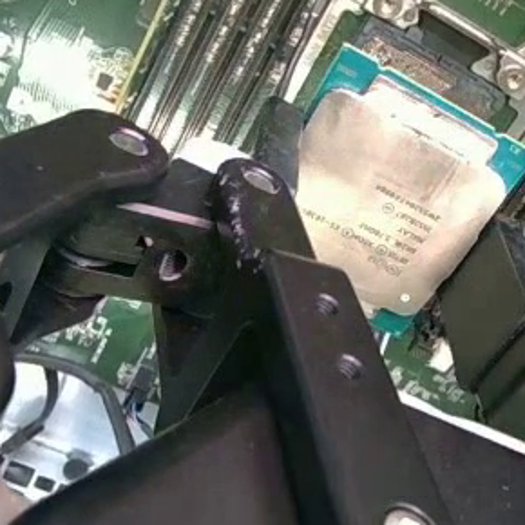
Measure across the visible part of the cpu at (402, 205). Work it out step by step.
Actual size ≈ 4.2 cm
Edges: (300, 143), (470, 247)
Size in pixels = √((470 - 300)² + (247 - 143)²) = 199 px
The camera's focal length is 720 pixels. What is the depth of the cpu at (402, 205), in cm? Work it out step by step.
Depth = focal length × actual size / size in pixels = 720 × 4.2 / 199 = 15.2 cm
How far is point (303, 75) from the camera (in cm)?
22.8
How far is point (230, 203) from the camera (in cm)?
10.6
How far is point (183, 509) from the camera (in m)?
0.063
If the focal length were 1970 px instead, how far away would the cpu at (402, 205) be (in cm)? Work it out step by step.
Depth = focal length × actual size / size in pixels = 1970 × 4.2 / 199 = 41.6 cm
